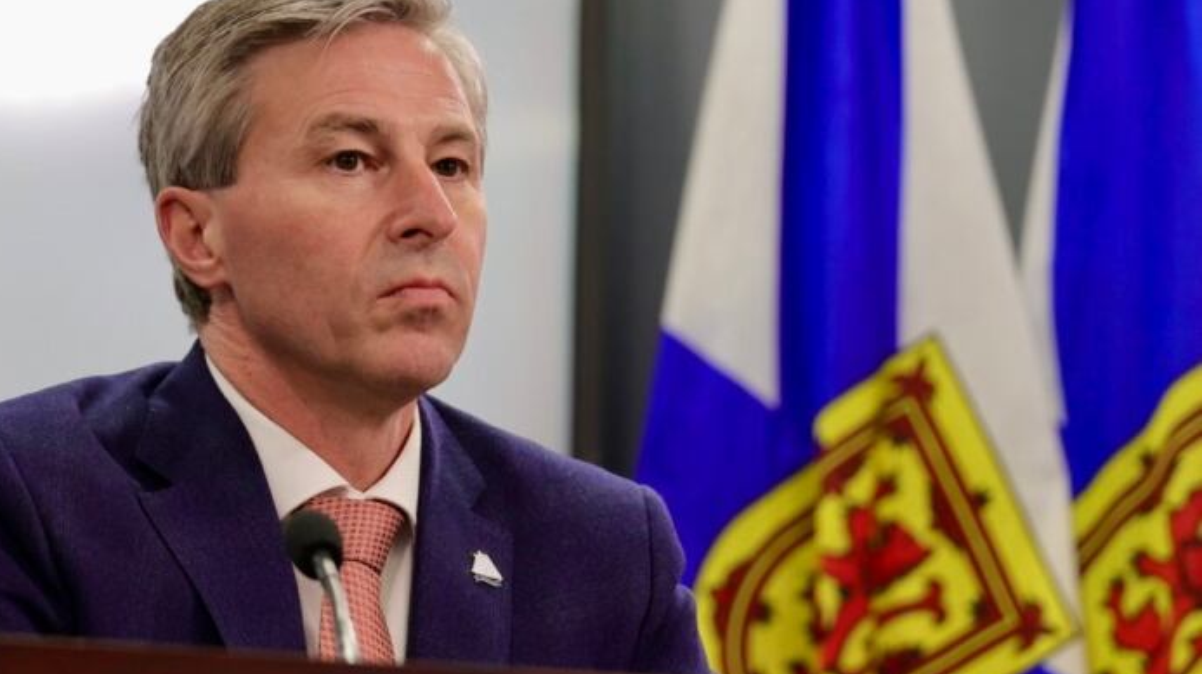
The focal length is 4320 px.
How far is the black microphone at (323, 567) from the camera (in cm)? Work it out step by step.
Edges: (302, 507), (354, 664)
True span across the view ~ 13.8 cm
Apparent span = sqrt((354 - 302)**2 + (664 - 507)**2) = 165 px
Distance = focal length * true span / apparent span = 4320 * 13.8 / 165 = 361.3 cm
